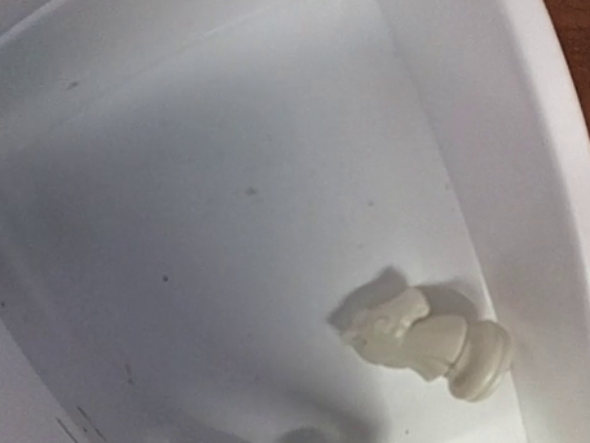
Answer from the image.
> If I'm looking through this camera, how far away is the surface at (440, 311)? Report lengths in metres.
Roughly 0.086 metres.
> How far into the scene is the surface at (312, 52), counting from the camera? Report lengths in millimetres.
Roughly 75 millimetres.
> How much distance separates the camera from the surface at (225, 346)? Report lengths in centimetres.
Roughly 8.5 centimetres.
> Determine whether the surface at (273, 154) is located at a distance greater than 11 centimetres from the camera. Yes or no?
No.
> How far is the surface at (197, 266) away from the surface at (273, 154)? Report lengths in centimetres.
Roughly 2.5 centimetres.
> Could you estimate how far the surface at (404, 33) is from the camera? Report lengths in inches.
Roughly 2.7 inches.
